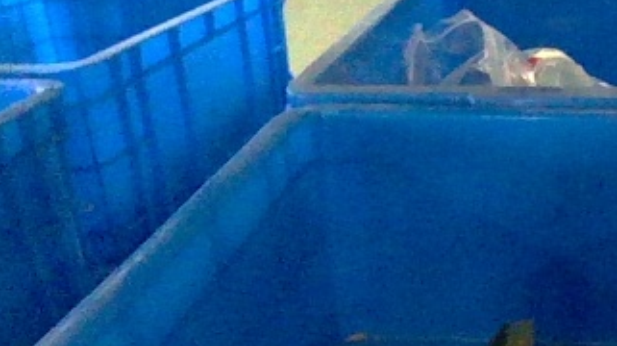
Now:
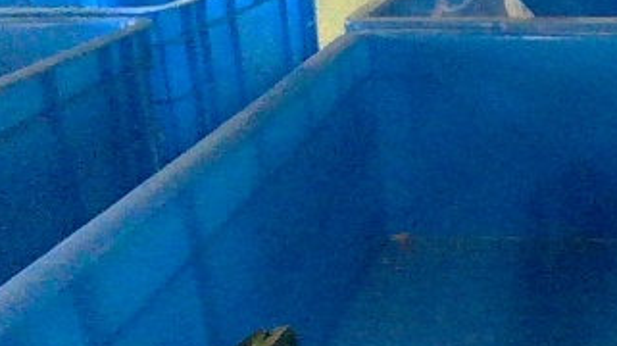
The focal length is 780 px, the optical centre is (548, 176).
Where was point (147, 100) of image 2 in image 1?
[64, 176]
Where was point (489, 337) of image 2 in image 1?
out of view
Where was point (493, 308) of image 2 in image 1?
out of view
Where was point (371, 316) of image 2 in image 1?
out of view
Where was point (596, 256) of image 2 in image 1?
out of view
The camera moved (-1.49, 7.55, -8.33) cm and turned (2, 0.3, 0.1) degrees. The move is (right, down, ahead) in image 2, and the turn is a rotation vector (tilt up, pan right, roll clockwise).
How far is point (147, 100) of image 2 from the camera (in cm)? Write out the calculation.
Same point in image 1: (64, 176)
Lens distortion: small
With the camera's turn undone = (64, 176) rotated by (-2, -0.3, -0.1) degrees = (58, 204)
Shift in y = 204 − 100 = 104 px
Pixels from centre = 204 − 176 = 28 px
Depth = (focal length × move down − pixels from centre × move ahead) / shift = (780 × 7.55 − 28 × (-8.33)) / 104 = (5889 − (-233.24)) / 104 = 6122.24 / 104 = 58.9 cm
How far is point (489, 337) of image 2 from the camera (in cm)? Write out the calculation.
Same point in image 1: out of view, so can't triangulate
Depth by eye ≈ 47.1 cm
